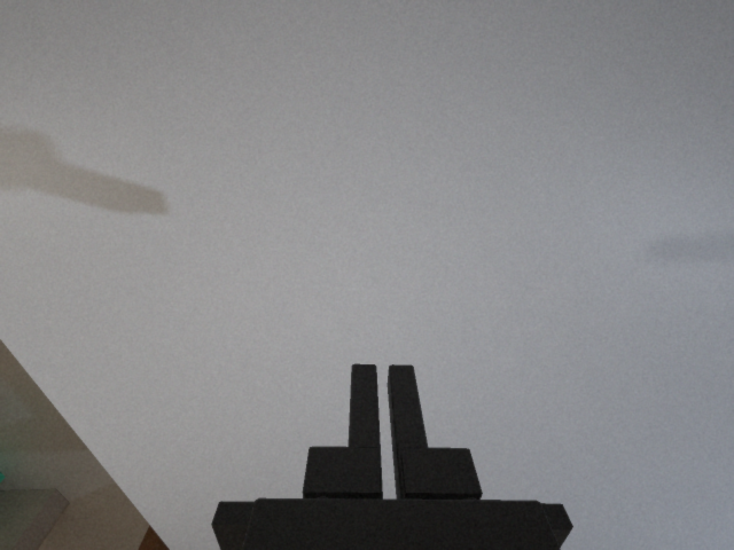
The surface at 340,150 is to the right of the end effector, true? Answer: No.
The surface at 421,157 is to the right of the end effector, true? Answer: Yes.
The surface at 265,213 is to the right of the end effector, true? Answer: No.
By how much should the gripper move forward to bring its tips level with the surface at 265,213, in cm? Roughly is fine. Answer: 9 cm.
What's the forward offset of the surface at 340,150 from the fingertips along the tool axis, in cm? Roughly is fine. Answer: Estimated 9 cm.
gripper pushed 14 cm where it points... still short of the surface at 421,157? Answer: No.
